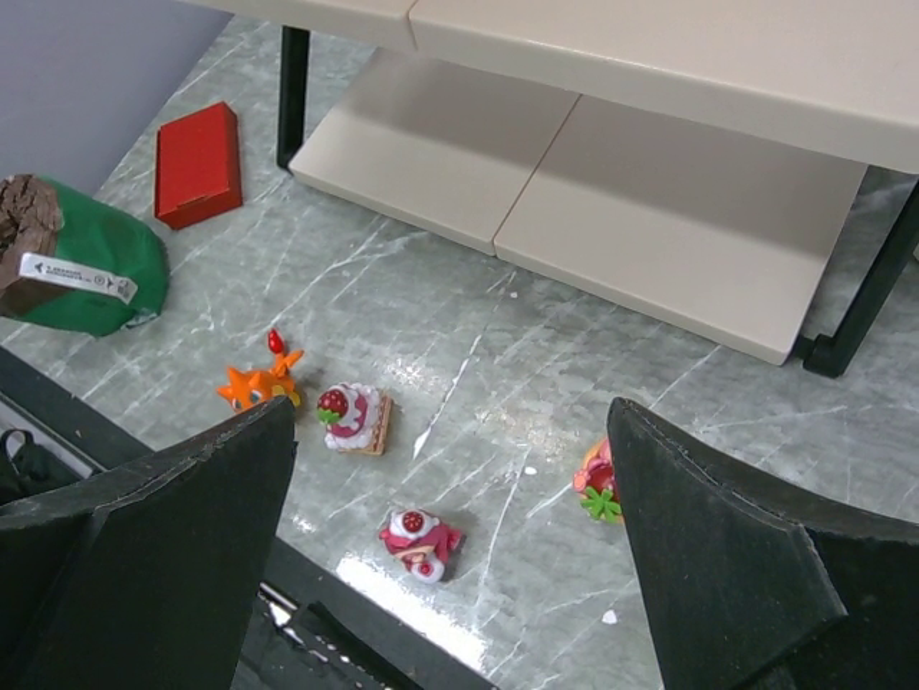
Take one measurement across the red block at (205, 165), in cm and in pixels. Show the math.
True size ≈ 8.8 cm
Opposite edges: (157, 168), (238, 163)
Size in the image = √((238 - 157)² + (168 - 163)²) = 81 px
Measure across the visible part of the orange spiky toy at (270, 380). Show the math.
True size ≈ 6.7 cm
Opposite edges: (235, 410), (303, 353)
Size in the image = √((303 - 235)² + (410 - 353)²) = 89 px
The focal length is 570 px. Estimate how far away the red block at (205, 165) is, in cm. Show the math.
Distance = focal length · true size / size in the image = 570 · 8.8 / 81 = 61.9 cm
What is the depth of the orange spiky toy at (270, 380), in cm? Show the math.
Distance = focal length · true size / size in the image = 570 · 6.7 / 89 = 42.9 cm
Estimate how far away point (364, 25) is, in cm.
29.1
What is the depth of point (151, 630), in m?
0.084
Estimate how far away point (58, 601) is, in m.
0.065
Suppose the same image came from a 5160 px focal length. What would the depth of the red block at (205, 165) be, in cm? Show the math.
Distance = focal length · true size / size in the image = 5160 · 8.8 / 81 = 560.6 cm
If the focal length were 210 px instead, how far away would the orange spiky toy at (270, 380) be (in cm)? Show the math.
Distance = focal length · true size / size in the image = 210 · 6.7 / 89 = 15.8 cm
